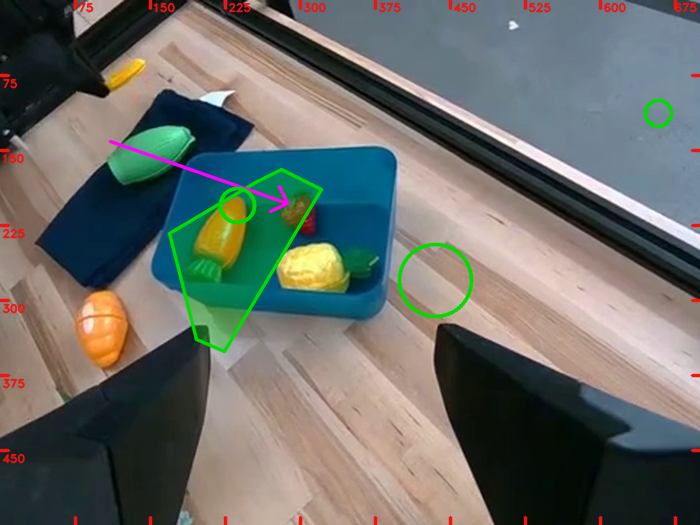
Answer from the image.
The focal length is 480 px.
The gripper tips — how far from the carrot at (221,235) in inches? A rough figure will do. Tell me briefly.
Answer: 12 inches away.
